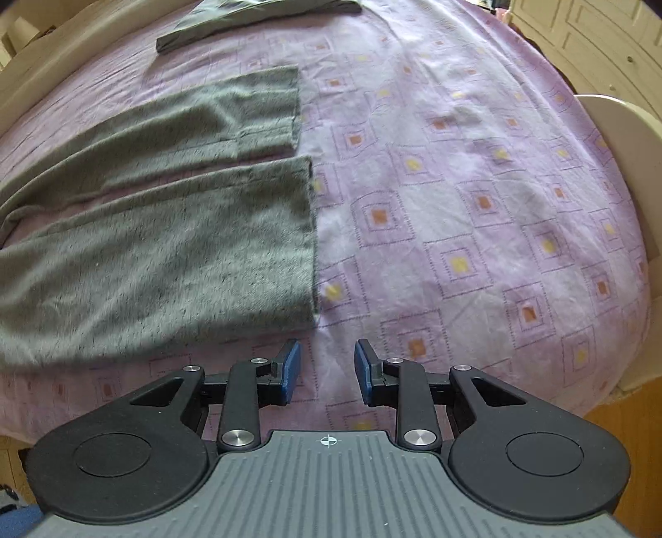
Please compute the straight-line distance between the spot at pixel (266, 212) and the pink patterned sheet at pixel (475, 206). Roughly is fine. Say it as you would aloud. fifteen centimetres
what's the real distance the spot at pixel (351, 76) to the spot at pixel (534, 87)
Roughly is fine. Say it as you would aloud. twenty-two centimetres
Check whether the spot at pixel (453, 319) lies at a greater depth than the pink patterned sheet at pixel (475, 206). no
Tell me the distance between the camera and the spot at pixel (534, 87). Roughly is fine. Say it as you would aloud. twenty-five centimetres
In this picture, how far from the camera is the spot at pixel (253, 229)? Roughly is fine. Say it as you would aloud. twenty-one centimetres
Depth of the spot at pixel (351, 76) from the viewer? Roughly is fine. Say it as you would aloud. twenty-seven centimetres
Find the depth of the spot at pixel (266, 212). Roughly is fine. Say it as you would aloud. twenty-one centimetres
